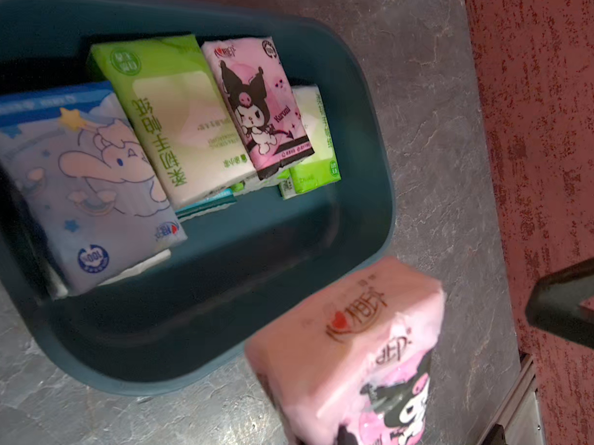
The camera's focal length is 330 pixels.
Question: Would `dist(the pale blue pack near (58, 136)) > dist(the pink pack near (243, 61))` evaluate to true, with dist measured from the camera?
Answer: no

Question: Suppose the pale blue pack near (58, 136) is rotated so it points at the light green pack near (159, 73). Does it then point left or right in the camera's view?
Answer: right

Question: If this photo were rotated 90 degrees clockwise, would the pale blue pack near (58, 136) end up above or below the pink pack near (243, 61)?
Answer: above

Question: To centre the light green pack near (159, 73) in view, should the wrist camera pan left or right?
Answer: left

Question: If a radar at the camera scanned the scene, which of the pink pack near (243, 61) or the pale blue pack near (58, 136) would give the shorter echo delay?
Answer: the pale blue pack

